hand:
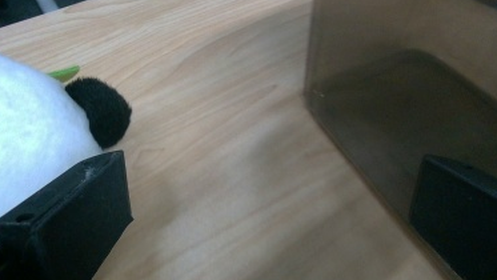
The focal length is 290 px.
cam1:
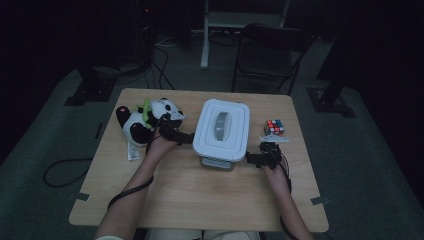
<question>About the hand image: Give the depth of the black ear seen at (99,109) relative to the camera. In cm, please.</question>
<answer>11.5</answer>
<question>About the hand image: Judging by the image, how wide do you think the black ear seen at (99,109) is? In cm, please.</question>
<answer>1.6</answer>
